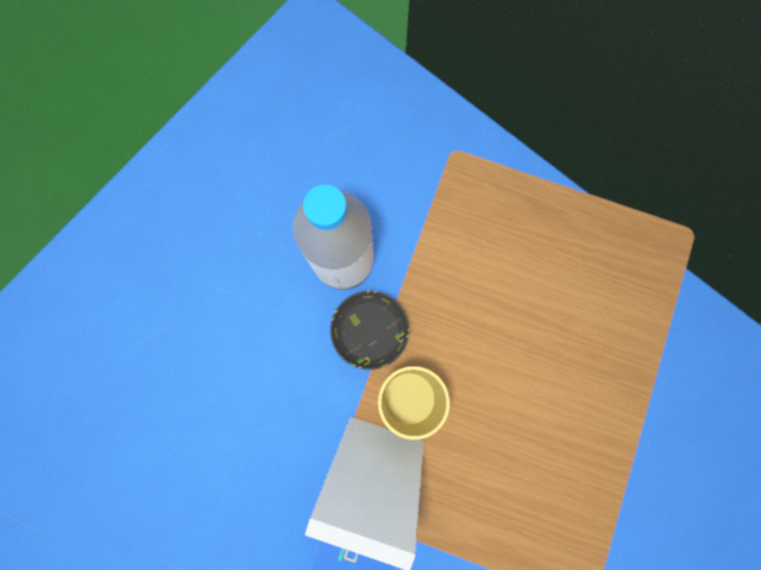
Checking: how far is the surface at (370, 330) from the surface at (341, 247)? 0.151 m
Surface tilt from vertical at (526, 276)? 90°
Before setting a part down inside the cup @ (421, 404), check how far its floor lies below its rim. 0.073 m
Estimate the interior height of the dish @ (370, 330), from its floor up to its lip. 0.015 m
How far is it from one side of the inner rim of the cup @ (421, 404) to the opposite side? 0.057 m
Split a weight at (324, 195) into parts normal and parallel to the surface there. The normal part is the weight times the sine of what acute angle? 90°
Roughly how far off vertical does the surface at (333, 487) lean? 22°
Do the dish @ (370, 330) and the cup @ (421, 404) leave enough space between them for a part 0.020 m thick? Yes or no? no
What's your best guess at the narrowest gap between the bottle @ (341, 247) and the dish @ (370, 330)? 0.008 m
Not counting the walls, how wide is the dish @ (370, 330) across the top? 0.076 m
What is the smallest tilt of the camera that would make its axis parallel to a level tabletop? 80°
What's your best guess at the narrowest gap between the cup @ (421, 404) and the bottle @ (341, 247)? 0.096 m
